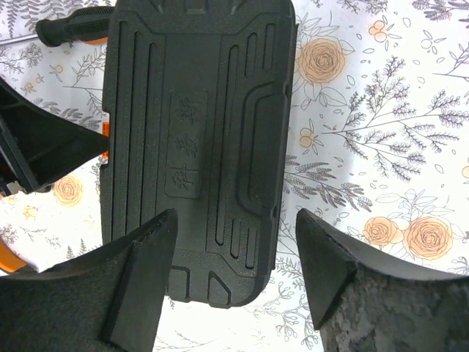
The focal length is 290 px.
Input: Give the horizontal offset in the image from the fingertips to the black tool case at (199, 73). (Unit: cm) Number only. Count left as positive.
Output: +2.7
Input: Lateral offset direction of the black-and-orange screwdriver handle at (86, 25) relative to the TCP: left or right?
Output: left
Input: How far does the hand need to go straight ahead to be even with the black-and-orange screwdriver handle at (86, 25) in cm? Number only.
Output: 18.9
